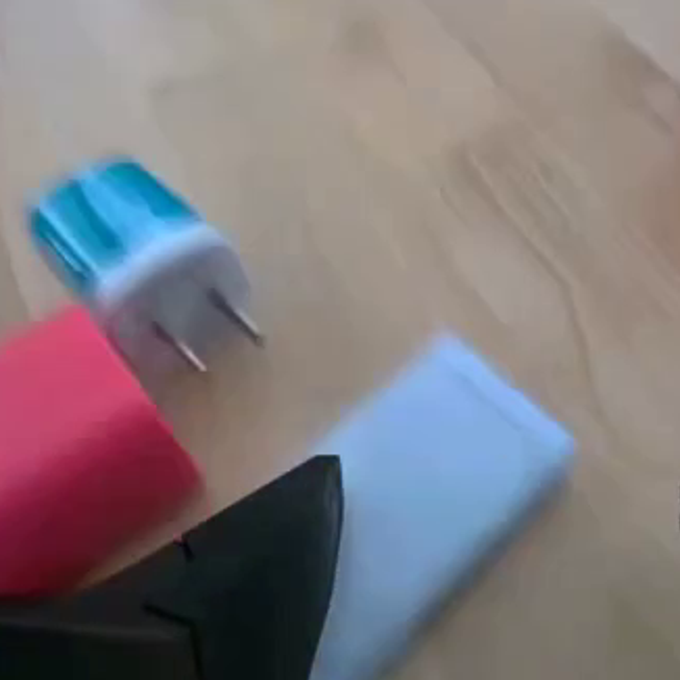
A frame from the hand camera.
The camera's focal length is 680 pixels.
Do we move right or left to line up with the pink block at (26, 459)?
left
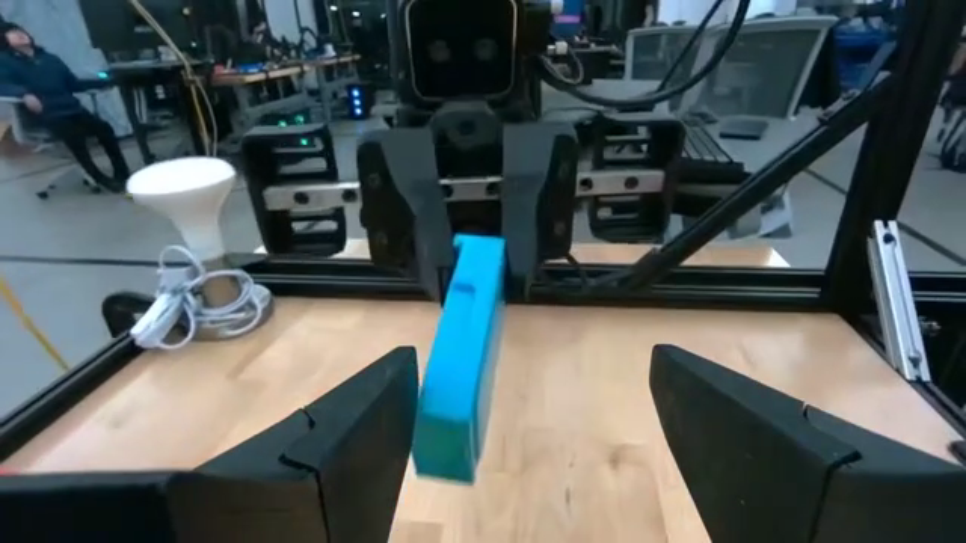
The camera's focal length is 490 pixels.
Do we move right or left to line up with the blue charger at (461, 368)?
left
